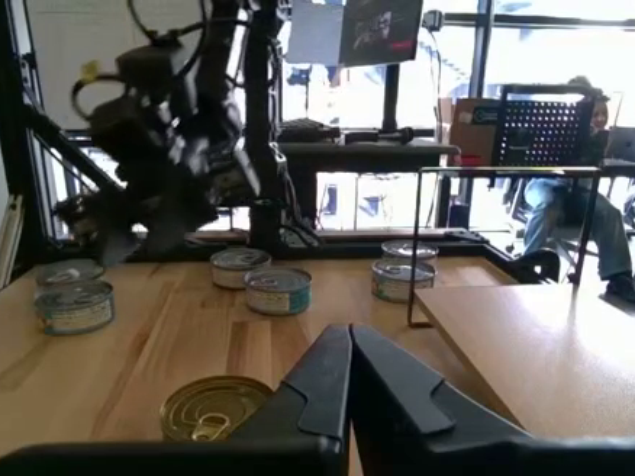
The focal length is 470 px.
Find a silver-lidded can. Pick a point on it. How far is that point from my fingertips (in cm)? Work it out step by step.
Where the fingertips would meet: at (355, 343), depth ≈ 10.9 cm
Silver-lidded can: at (279, 295), depth ≈ 56.9 cm
Ahead = object depth - fingertip depth = 56.9 - 10.9 = 46.0 cm
Right of the fingertips ≈ -4.7 cm
Down from the fingertips ≈ 2.0 cm
Straight-line distance = √(ahead² + right² + down²) = √(46.0² + (-4.7)² + 2.0²) = 46.3 cm
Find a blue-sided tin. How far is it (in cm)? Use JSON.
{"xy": [76, 311], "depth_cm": 51.5}
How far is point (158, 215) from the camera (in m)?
0.369
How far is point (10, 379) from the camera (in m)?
0.432
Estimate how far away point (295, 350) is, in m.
0.494
